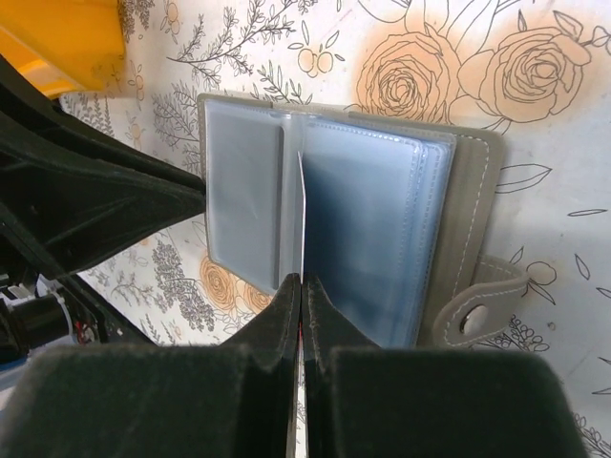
which of pixel (418, 187) and pixel (104, 244) does the camera see from farther away
pixel (104, 244)

Find the difference in distance from the camera, pixel (152, 49) versus pixel (461, 216). No need to be exact.
4 inches

does pixel (186, 147) sit further than 6.6 inches away from the lens
yes

Which one is less deep in the scene, pixel (125, 132) or pixel (317, 218)?
pixel (317, 218)

Give me the direct distance from pixel (461, 216) to pixel (186, 147). No need to be exact.
7 inches

